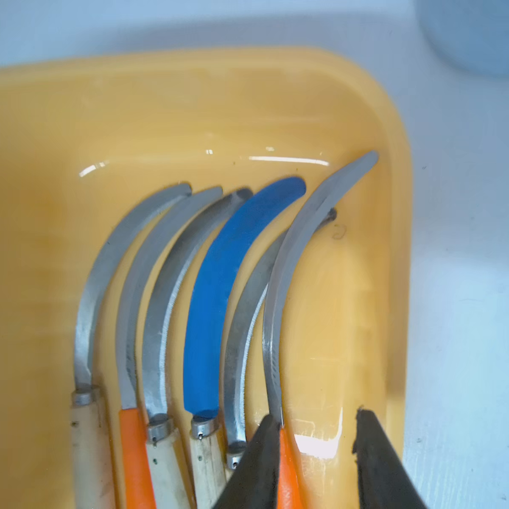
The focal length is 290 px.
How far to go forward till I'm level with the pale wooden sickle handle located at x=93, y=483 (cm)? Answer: 4.9 centimeters.
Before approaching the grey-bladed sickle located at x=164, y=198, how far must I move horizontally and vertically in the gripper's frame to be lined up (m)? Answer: 0.085 meters to the left / 0.039 meters up.
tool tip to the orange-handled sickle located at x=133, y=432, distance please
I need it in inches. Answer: 6.2 inches.
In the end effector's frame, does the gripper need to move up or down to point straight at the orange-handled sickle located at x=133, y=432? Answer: Down.
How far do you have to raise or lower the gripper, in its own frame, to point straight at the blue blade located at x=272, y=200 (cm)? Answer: 4.1 centimeters up.
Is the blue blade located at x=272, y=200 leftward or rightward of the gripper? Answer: Left.
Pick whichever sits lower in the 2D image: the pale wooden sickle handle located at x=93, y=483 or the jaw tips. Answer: The pale wooden sickle handle located at x=93, y=483.
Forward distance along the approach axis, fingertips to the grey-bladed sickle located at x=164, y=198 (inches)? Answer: 4.7 inches.
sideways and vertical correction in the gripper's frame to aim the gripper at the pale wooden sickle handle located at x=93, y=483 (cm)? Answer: 13.8 centimeters to the left / 12.8 centimeters down.
